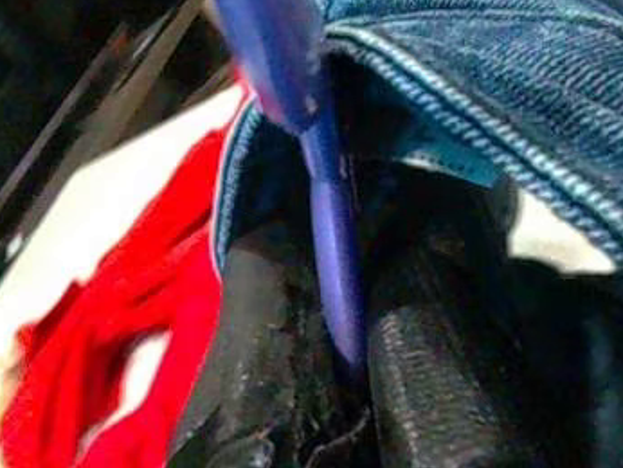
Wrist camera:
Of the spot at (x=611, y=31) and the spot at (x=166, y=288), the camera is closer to the spot at (x=611, y=31).
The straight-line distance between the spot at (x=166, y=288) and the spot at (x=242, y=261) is 44 centimeters.
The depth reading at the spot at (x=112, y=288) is 55 centimeters.
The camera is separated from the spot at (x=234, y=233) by 9 centimeters.
